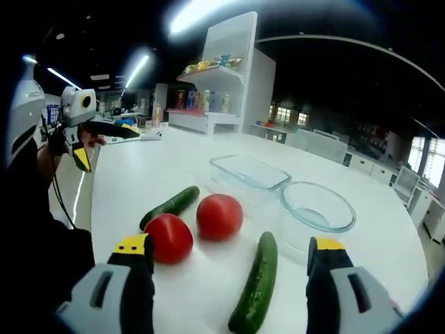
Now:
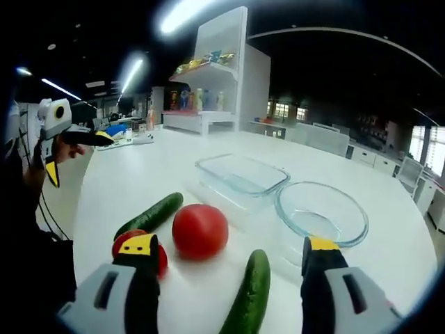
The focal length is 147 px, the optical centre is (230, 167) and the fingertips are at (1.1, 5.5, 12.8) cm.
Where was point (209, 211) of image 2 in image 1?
[228, 199]
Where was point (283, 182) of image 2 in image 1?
[285, 181]
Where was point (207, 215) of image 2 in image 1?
[227, 203]
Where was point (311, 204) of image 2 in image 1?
[309, 202]
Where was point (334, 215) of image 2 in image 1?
[327, 211]
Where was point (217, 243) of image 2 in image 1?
[234, 227]
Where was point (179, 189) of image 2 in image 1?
[194, 183]
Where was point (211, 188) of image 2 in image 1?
[222, 183]
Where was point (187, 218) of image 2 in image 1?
[211, 204]
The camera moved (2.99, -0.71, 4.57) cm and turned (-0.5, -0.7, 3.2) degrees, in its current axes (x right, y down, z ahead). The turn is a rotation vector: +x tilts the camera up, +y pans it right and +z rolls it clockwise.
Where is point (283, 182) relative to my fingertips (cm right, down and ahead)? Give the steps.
Match in image 1: (285, 181)
Lens distortion: small
Corrected for the turn = (285, 181) rotated by (0.5, 0.7, -3.2) degrees = (288, 177)
Shift in x = 288 - 283 = 5 px, too small to triangulate
Depth by eye ≈ 26.1 cm
Right of the camera ≈ 9.9 cm
Down from the camera ≈ 2.9 cm
From the fingertips = (right, down, depth) - fingertips = (9.9, 2.9, 26.1) - (1.1, 5.5, 12.8) = (8.8, -2.6, 13.3) cm
If I closed now, would that point be between the fingertips? no
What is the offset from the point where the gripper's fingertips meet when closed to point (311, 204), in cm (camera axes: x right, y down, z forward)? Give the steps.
Match in image 1: (309, 202)
Lens distortion: too large to triangulate
Depth by eye ≈ 25.9 cm
Right of the camera ≈ 16.6 cm
Down from the camera ≈ 7.7 cm
From the fingertips = (right, down, depth) - fingertips = (16.6, 7.7, 25.9) - (1.1, 5.5, 12.8) = (15.5, 2.2, 13.1) cm
If I closed now, would that point be between the fingertips? no
